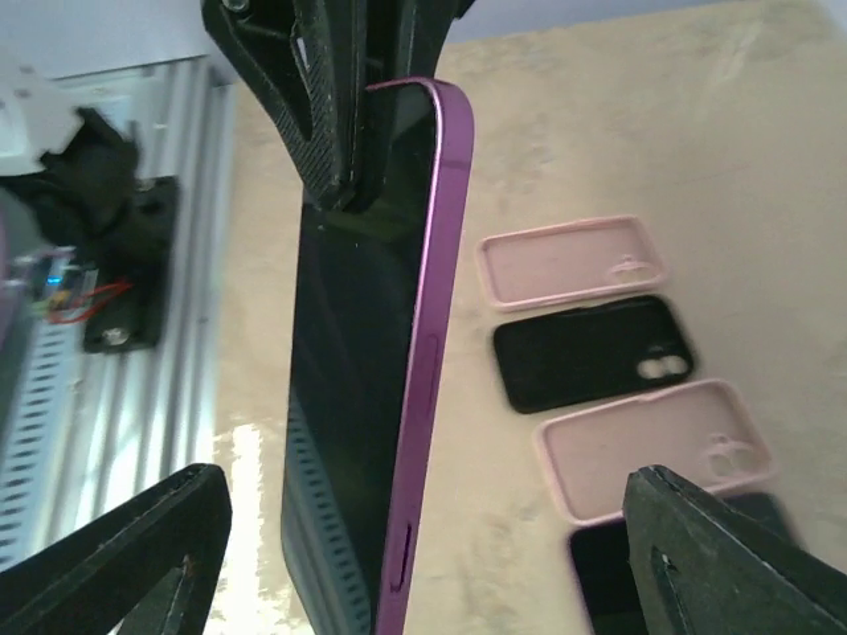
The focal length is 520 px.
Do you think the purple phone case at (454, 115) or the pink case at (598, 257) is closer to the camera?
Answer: The purple phone case.
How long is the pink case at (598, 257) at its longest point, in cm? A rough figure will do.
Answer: Around 16 cm.
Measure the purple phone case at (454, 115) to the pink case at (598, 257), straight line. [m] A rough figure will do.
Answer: Around 0.40 m.
